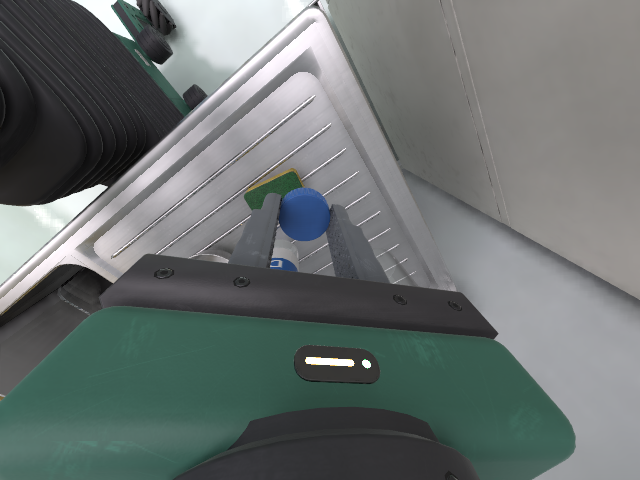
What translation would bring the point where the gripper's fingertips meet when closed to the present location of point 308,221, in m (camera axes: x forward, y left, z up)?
(-0.008, -0.004, -0.007)

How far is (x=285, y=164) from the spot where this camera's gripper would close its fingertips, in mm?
231

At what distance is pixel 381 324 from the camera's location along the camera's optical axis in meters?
0.065

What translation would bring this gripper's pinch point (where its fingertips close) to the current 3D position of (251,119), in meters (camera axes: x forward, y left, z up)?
(0.165, 0.092, 0.162)

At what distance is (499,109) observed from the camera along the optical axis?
15.93 inches

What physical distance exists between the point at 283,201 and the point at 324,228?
0.123 feet

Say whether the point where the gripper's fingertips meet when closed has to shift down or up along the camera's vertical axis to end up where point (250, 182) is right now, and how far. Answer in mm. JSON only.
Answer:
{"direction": "up", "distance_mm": 77}

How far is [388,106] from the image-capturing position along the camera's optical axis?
2.940 ft

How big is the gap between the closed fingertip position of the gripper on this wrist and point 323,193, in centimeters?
23.9

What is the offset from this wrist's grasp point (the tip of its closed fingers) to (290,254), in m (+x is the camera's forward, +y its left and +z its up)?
(0.229, 0.041, -0.048)

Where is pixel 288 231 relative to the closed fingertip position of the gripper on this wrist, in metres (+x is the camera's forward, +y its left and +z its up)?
(-0.005, 0.012, -0.015)

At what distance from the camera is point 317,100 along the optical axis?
34.3cm

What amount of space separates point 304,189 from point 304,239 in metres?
0.039

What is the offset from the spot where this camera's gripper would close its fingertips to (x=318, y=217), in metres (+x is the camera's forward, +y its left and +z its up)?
(-0.009, -0.011, -0.004)

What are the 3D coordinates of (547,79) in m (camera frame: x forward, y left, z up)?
(0.303, -0.301, 0.212)

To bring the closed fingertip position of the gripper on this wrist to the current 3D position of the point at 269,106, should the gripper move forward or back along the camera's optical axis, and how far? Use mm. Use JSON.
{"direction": "forward", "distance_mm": 159}

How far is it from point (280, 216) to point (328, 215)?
0.119 ft

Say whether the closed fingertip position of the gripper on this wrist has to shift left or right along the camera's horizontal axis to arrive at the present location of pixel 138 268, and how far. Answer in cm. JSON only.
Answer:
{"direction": "left", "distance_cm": 3.7}

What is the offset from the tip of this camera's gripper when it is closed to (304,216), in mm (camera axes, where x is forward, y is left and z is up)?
(-11, -1, -4)

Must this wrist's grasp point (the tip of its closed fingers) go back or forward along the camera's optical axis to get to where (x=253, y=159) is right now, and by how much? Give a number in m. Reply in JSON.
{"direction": "forward", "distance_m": 0.194}
